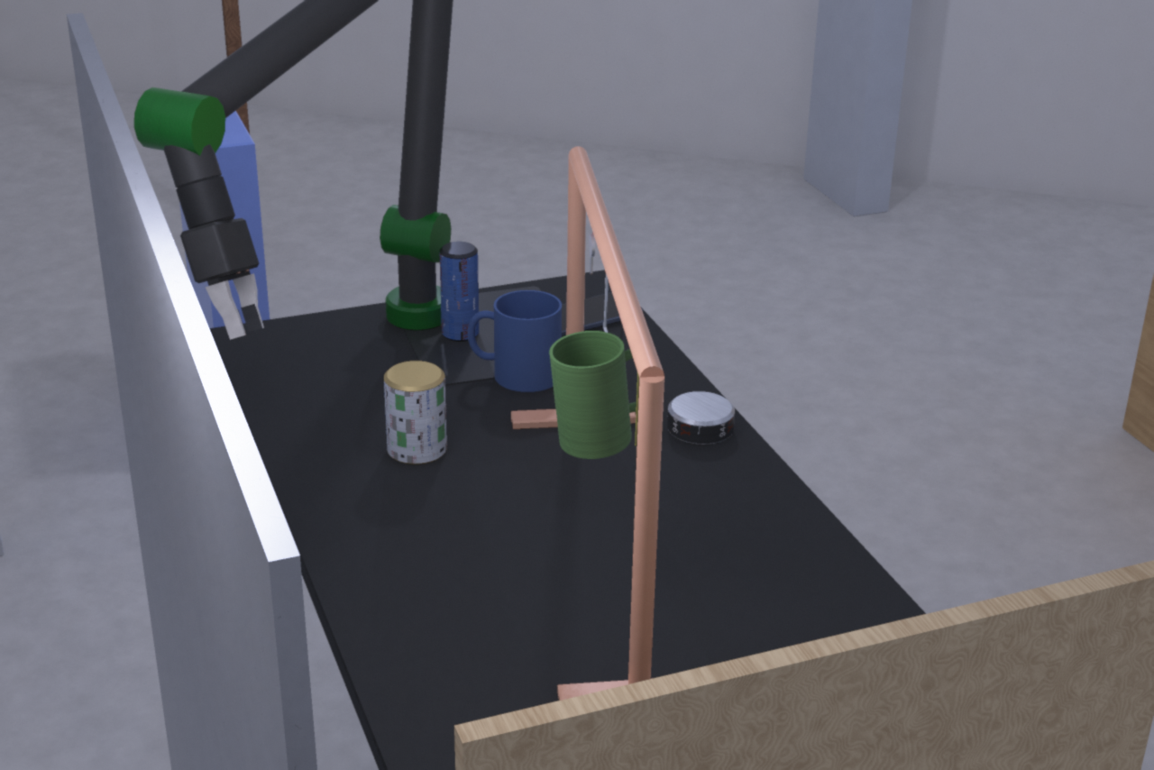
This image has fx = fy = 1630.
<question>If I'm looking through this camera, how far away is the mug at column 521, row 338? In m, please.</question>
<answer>2.13</answer>
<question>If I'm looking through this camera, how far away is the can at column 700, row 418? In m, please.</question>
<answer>2.05</answer>
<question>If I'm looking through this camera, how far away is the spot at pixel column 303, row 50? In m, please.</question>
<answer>1.98</answer>
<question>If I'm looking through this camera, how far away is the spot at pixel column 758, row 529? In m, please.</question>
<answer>1.89</answer>
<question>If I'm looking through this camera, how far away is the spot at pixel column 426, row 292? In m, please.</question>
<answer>2.31</answer>
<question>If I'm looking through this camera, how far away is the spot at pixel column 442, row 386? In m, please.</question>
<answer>1.98</answer>
